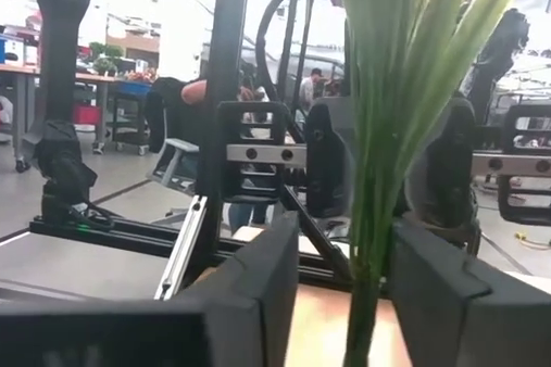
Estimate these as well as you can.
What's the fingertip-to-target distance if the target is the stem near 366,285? The fingertips are 18 millimeters from the stem near 366,285.
